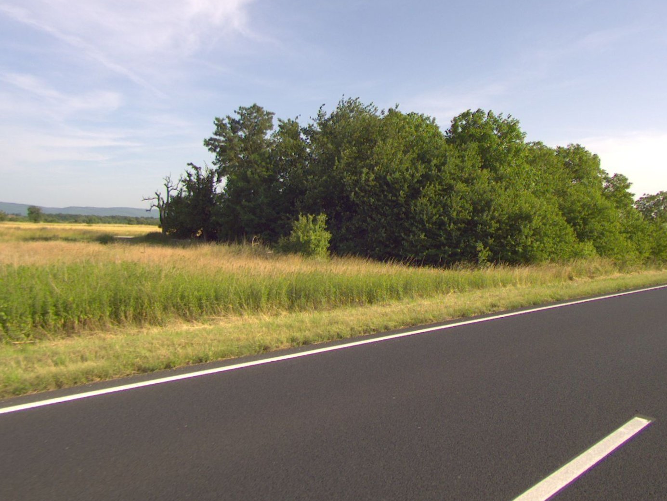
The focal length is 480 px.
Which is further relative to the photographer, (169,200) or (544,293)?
(169,200)

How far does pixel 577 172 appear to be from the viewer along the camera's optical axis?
4929cm

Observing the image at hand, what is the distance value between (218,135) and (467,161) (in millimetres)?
26022

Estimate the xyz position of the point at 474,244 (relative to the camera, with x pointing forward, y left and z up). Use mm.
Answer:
(27580, -8073, 342)

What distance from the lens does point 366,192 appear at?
31787 millimetres

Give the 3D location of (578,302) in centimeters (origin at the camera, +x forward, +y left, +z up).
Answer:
(1140, -576, -116)

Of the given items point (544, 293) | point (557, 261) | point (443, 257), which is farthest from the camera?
point (443, 257)

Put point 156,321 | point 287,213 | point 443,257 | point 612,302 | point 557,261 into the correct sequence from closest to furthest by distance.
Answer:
point 156,321 < point 612,302 < point 557,261 < point 443,257 < point 287,213

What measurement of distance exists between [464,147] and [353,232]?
30.4ft

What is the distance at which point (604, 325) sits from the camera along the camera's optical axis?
8.49 metres

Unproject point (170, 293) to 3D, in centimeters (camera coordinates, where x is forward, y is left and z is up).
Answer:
(1052, 359, -90)

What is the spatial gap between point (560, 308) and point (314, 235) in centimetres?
1715

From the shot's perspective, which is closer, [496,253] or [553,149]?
[496,253]

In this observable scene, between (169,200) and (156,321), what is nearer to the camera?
(156,321)

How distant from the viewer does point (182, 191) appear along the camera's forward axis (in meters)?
55.9

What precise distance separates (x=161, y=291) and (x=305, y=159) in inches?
1440

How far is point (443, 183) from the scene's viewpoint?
30.8 metres

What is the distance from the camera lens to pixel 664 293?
1340 centimetres

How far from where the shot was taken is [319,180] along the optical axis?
34.8 meters

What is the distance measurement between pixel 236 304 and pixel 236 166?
126 ft

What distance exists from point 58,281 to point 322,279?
6.57 metres

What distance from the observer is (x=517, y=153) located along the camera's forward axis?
33796 millimetres

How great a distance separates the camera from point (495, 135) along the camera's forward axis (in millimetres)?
32842
